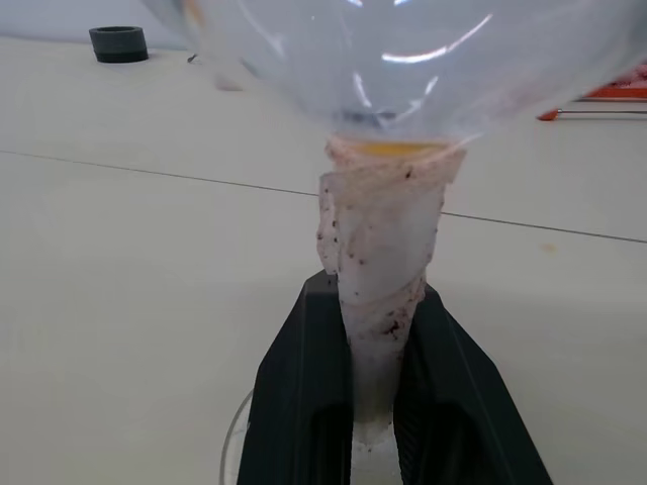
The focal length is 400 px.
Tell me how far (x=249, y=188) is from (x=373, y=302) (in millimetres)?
177

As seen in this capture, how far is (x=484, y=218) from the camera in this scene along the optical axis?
20.2 centimetres

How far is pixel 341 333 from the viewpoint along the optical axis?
0.07m

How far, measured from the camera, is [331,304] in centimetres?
7.0

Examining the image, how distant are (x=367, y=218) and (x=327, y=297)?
0.072ft

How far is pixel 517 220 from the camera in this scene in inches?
7.93

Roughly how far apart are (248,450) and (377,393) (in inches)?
1.03

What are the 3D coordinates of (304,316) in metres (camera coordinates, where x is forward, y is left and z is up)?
(0.068, 0.002, -0.012)

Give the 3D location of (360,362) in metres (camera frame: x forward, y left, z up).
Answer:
(0.067, -0.007, -0.020)

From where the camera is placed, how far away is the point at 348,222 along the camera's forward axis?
5.6cm

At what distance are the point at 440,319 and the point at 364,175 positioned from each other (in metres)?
0.03

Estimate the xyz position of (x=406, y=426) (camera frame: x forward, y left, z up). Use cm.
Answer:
(6.7, -1.5, -3.1)

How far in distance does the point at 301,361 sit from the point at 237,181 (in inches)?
7.29

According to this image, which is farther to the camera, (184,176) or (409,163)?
(184,176)

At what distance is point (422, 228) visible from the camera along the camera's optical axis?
0.06 meters

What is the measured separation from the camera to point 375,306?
61 mm

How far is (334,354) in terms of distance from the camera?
0.06m

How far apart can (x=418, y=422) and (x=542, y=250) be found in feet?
0.49

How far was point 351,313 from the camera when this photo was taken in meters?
0.06

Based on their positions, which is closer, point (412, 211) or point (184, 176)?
point (412, 211)
